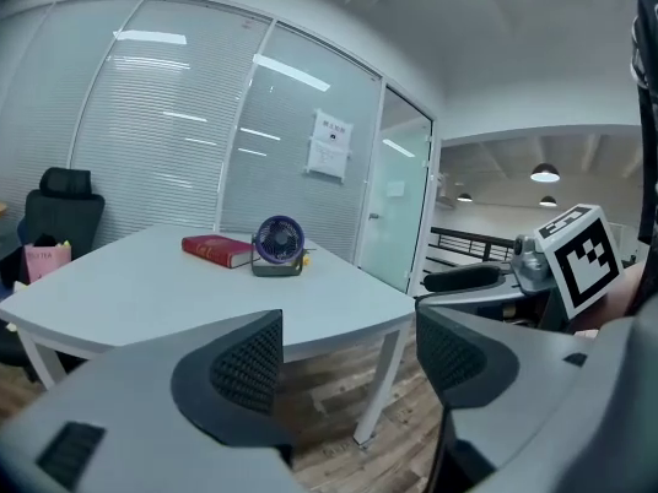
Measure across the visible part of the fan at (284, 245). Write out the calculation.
Actual span ≈ 15.9 cm
Endpoints: (253, 245), (303, 245)
Span in pixels = 303 − 253 = 50 px
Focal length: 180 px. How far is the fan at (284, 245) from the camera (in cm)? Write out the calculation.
Distance = focal length × actual span / span in pixels = 180 × 15.9 / 50 = 57.2 cm
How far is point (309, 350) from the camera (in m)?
0.304
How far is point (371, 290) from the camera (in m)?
0.591
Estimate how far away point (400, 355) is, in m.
0.521
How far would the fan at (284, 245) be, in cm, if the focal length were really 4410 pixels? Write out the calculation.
Distance = focal length × actual span / span in pixels = 4410 × 15.9 / 50 = 1402.4 cm
